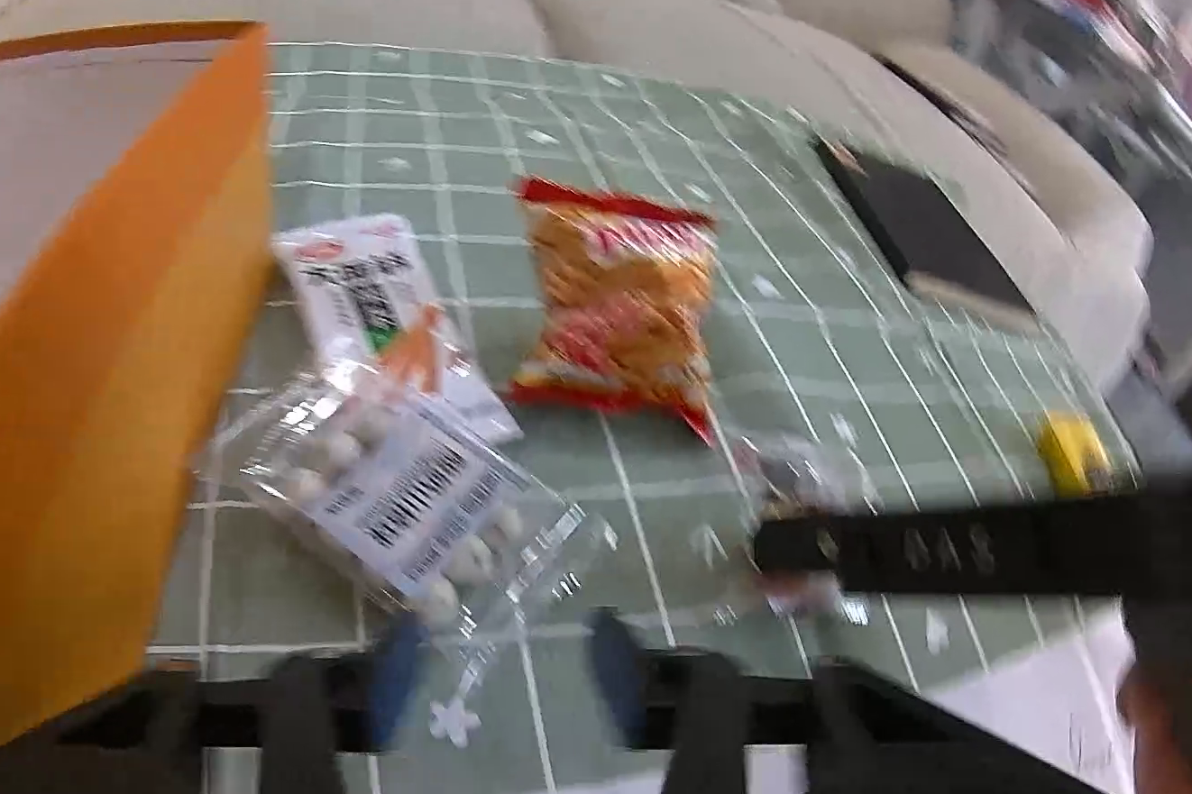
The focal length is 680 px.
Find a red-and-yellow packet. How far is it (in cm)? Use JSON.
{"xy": [625, 267], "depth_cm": 22.6}
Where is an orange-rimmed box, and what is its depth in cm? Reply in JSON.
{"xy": [88, 254], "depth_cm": 11.0}
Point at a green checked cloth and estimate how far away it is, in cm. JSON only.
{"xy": [820, 348], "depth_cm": 30.6}
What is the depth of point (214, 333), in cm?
20.0
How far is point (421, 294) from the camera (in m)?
0.26
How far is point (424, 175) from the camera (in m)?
0.34
